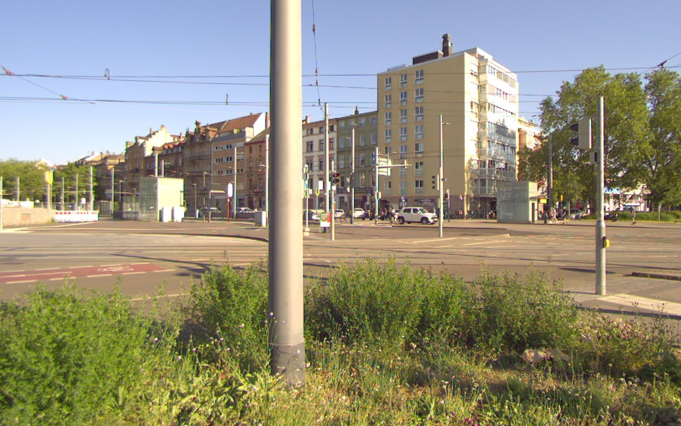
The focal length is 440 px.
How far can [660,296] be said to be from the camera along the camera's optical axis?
24.3ft

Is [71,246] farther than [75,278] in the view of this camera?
Yes

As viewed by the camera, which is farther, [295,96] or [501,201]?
[501,201]

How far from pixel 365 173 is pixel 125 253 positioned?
205 ft

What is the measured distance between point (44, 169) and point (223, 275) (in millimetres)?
38020

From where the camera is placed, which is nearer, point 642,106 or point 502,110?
point 642,106

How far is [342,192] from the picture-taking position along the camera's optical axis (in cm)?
7809

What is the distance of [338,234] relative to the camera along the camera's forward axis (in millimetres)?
23352

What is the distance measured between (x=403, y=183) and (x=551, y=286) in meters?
61.3

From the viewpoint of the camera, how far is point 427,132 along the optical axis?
66122 millimetres

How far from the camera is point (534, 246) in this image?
53.4 ft

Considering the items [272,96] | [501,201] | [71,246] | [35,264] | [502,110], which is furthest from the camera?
[502,110]

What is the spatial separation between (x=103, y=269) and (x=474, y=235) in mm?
16557

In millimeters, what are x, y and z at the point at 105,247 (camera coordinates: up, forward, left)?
(-1173, 16018, 8351)

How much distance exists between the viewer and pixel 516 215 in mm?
46335

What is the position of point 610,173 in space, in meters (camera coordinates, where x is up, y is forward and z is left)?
(5.30, 61.01, -37.65)

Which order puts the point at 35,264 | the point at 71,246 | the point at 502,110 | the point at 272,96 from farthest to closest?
the point at 502,110 > the point at 71,246 > the point at 35,264 > the point at 272,96

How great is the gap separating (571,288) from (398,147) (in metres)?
62.9

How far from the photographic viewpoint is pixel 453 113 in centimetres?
6331

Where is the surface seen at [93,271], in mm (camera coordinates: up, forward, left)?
(-1256, 10101, 5536)

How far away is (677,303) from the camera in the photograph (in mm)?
6832

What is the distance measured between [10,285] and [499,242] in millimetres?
16102

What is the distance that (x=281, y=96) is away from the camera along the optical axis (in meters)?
3.50
